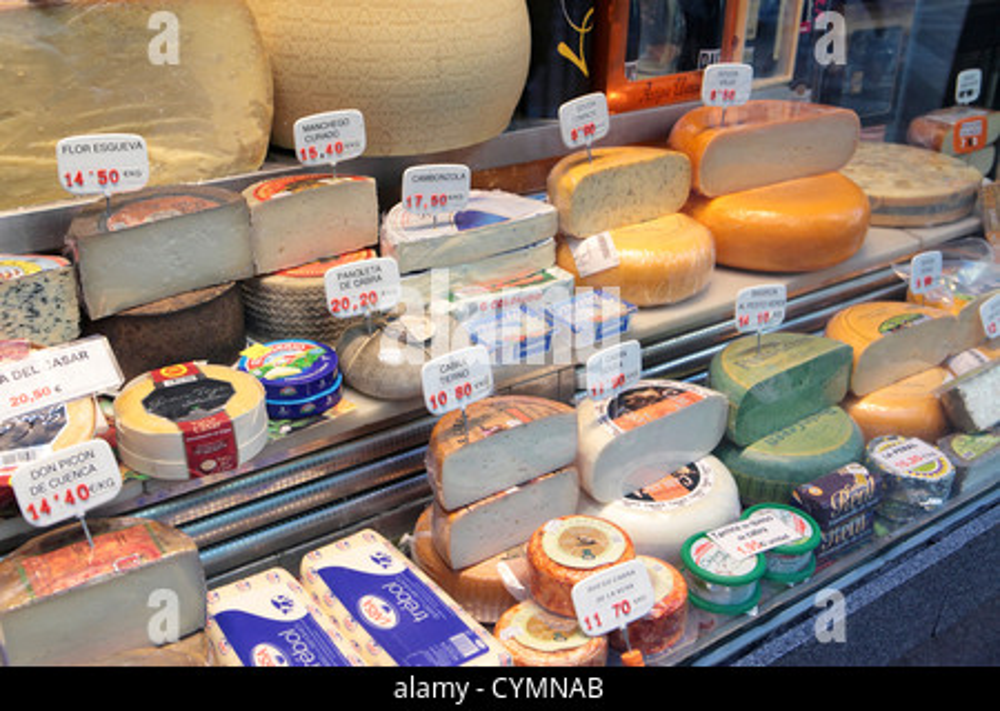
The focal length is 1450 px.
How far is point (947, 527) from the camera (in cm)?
172.3
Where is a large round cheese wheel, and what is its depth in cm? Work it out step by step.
Position in the image: (787, 223)
Edges: (692, 216), (867, 218)
Size in pixels = √((867 - 692)² + (218 - 216)²) = 175 px
Real size ≈ 22.3 cm
Depth = focal length × real size / size in pixels = 1450 × 22.3 / 175 = 184.8 cm
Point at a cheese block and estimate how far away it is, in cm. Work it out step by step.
Position in the image: (394, 607)
Edges: (307, 554), (510, 665)
Size in pixels = √((510 - 307)² + (665 - 554)²) = 231 px
Real size ≈ 23.1 cm
Depth = focal length × real size / size in pixels = 1450 × 23.1 / 231 = 145.0 cm
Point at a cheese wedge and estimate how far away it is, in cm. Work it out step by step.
Position in the image: (763, 143)
Edges: (670, 147), (858, 134)
Size in pixels = √((858 - 670)² + (147 - 134)²) = 188 px
Real size ≈ 24.8 cm
Depth = focal length × real size / size in pixels = 1450 × 24.8 / 188 = 191.3 cm
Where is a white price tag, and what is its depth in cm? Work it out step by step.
Position in the image: (67, 483)
Edges: (18, 503), (116, 463)
Size in pixels = √((116 - 18)² + (503 - 463)²) = 106 px
Real size ≈ 9.7 cm
Depth = focal length × real size / size in pixels = 1450 × 9.7 / 106 = 132.7 cm
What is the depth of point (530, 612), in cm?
147.7
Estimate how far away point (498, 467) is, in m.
1.52
